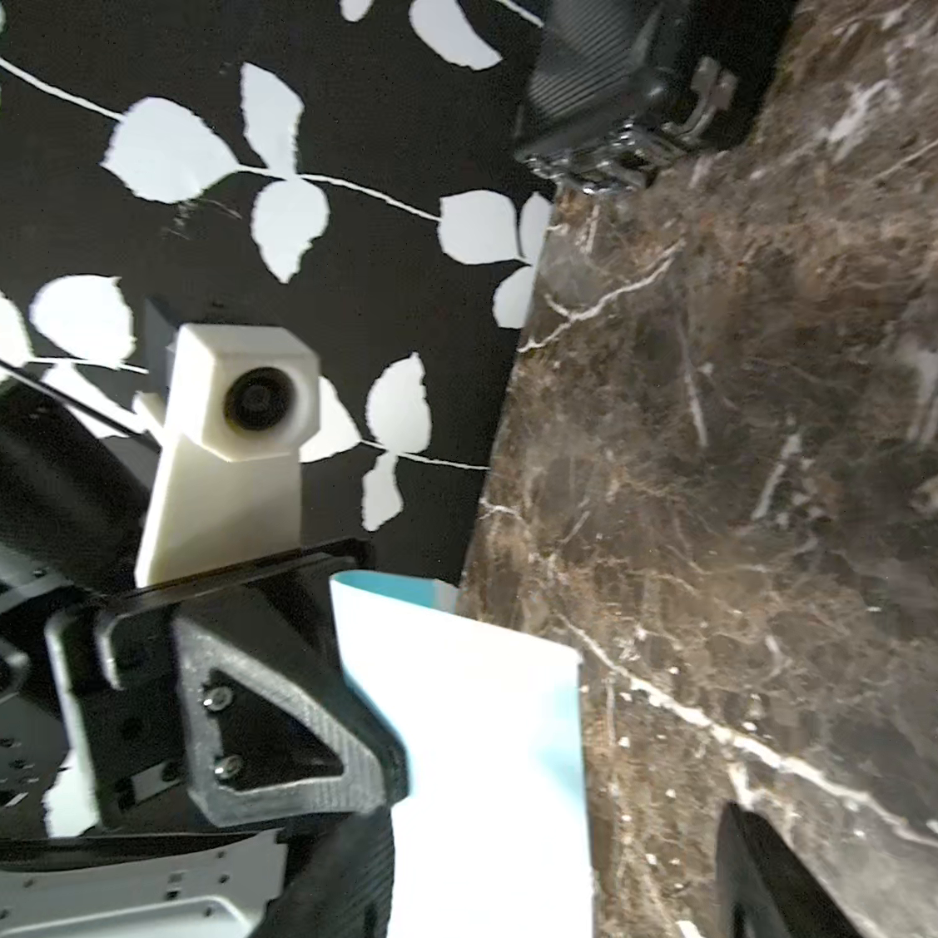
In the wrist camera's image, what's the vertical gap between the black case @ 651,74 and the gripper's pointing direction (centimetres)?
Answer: up: 14.6
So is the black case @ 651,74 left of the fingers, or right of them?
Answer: right
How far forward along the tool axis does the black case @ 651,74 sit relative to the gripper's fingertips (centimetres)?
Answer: 27.5
